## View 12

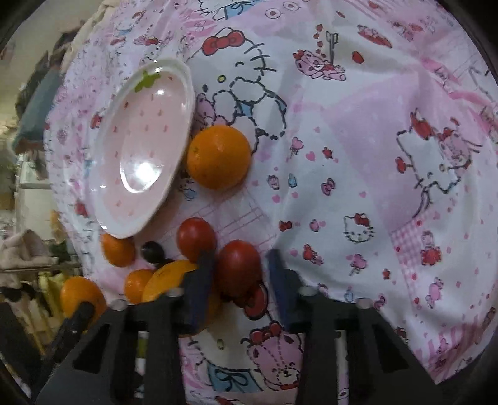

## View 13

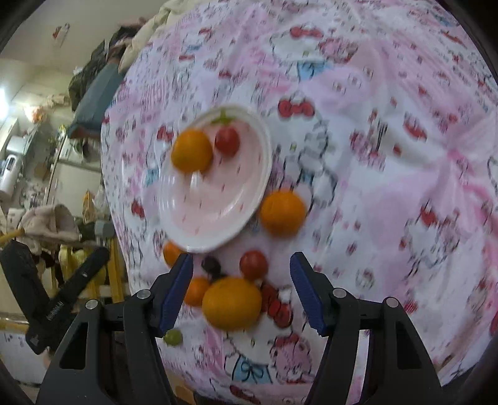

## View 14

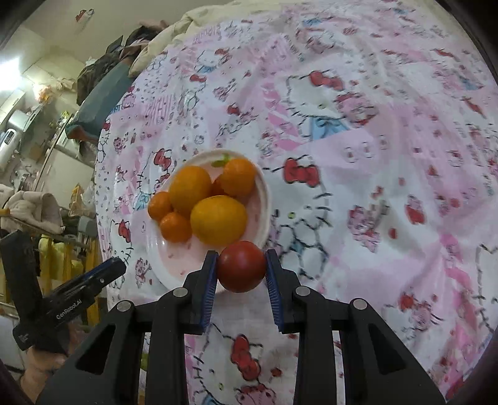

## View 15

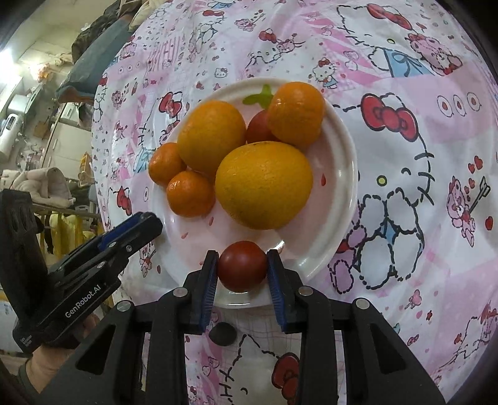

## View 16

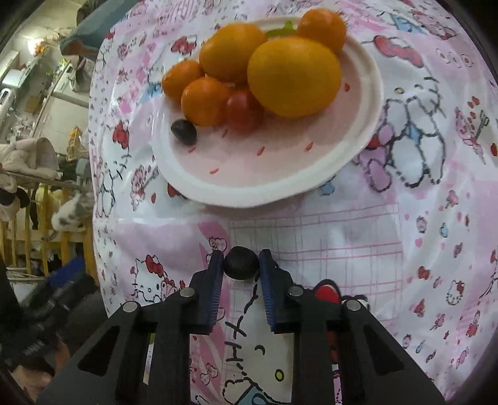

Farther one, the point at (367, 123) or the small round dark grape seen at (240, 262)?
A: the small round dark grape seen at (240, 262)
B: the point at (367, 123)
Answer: A
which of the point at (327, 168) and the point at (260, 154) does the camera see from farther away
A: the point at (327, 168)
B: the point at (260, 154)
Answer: B
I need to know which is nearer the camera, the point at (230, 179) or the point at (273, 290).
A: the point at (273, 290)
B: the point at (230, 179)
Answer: A
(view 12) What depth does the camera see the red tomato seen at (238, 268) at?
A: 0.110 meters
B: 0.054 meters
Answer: A
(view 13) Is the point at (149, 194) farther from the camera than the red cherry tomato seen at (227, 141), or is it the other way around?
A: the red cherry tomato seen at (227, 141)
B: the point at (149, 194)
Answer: B
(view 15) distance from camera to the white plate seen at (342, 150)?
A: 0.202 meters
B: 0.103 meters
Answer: B
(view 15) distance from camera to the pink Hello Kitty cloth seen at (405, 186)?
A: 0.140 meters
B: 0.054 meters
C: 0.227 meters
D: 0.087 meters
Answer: D
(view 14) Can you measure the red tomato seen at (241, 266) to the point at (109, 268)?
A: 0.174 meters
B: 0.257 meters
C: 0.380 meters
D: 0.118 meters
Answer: A
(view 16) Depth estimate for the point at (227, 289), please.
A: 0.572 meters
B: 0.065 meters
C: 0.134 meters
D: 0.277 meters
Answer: C
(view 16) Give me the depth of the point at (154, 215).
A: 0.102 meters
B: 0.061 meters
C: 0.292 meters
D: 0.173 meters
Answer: D
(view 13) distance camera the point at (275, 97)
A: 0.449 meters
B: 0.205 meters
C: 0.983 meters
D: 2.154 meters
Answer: B
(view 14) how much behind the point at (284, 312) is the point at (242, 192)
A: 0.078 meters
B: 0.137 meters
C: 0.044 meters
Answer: B
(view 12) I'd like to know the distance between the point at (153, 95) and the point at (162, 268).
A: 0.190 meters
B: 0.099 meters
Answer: A
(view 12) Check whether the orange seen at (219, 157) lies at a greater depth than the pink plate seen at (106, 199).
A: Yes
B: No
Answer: B
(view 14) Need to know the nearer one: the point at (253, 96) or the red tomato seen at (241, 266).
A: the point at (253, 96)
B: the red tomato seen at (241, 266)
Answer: B
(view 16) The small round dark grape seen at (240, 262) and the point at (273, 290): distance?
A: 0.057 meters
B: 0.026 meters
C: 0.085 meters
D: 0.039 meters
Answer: D
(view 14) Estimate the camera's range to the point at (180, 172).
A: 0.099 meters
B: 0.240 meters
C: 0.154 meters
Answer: B
